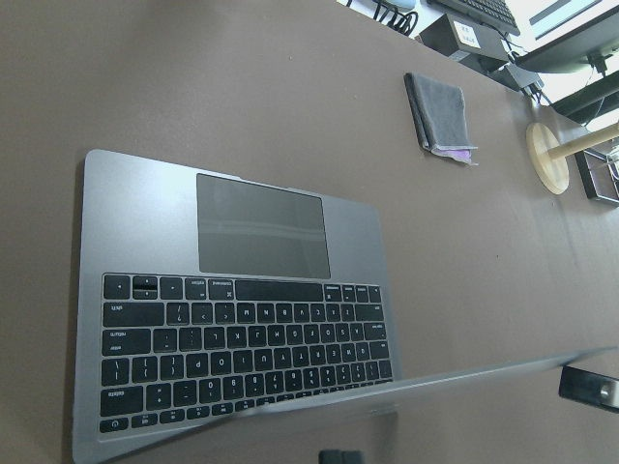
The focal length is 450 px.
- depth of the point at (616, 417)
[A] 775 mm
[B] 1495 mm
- [A]
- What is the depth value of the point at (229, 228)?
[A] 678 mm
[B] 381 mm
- [B]
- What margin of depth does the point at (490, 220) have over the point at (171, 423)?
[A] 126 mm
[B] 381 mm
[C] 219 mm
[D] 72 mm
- [B]
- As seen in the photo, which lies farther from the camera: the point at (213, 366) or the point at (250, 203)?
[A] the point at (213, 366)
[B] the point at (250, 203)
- [B]
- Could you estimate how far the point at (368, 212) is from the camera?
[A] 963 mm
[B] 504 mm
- [B]
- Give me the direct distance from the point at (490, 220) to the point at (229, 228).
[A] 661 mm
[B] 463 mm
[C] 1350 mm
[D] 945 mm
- [B]
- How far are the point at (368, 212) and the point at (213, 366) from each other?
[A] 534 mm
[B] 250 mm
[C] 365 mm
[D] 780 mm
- [B]
